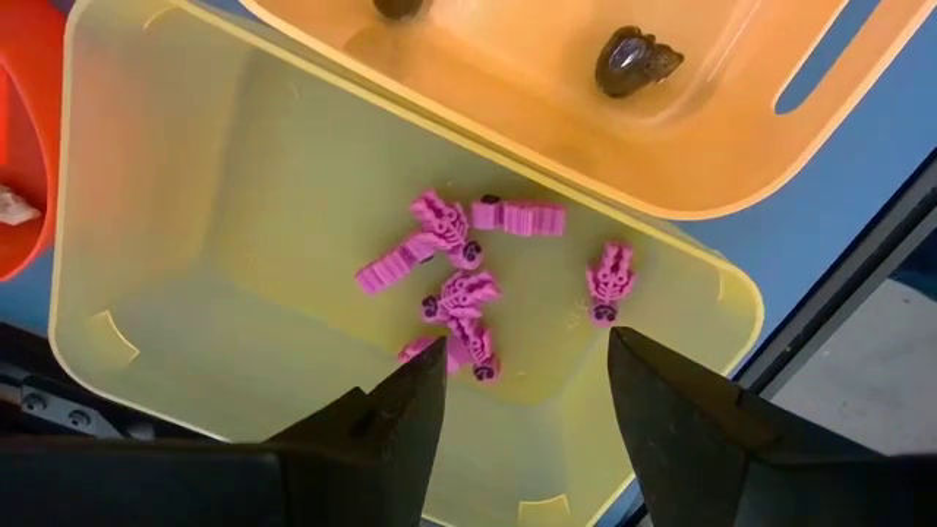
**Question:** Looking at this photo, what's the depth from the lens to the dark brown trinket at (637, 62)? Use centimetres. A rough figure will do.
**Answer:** 14 cm

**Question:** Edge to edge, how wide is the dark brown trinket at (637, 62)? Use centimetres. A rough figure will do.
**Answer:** 2 cm

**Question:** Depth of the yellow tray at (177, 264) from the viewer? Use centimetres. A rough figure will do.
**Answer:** 19 cm

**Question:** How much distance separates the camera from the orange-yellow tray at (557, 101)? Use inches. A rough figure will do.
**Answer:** 6 in

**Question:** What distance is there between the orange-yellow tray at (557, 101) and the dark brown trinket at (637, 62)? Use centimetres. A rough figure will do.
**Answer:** 3 cm

